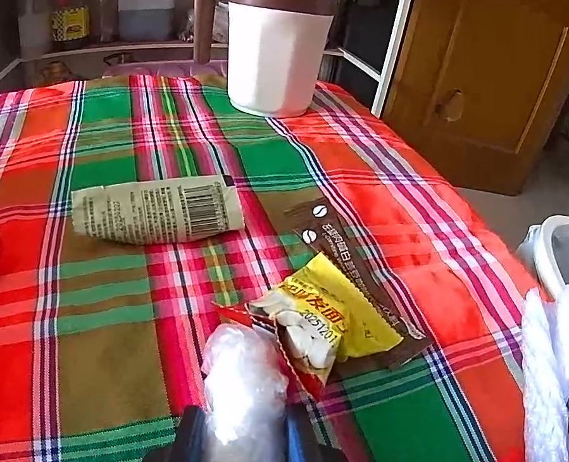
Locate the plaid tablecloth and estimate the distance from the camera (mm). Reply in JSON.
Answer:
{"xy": [8, 387], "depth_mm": 110}

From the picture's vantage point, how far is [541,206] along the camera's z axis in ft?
5.20

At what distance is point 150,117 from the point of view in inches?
11.55

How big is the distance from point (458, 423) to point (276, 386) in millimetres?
86

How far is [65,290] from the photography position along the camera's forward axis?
0.15 metres

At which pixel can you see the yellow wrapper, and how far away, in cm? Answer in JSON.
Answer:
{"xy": [331, 324], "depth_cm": 13.1}

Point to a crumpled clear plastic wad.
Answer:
[242,419]

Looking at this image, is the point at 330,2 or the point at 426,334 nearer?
the point at 426,334

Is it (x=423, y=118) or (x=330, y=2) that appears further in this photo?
(x=423, y=118)

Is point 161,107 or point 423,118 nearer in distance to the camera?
point 161,107

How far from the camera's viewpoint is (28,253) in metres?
0.16

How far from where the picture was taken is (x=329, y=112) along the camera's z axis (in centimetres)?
34.7

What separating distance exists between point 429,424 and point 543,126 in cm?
163.5

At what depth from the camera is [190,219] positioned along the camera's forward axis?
18.0 cm

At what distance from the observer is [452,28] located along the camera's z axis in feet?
3.33

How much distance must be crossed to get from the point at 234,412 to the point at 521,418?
5.42 inches

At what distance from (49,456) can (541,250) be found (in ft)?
1.08

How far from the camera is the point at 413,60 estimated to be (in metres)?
1.08

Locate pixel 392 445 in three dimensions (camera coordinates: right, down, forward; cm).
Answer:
(4.3, 7.7, 12.5)

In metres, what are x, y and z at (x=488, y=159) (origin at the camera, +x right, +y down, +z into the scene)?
(0.798, -0.318, 1.376)
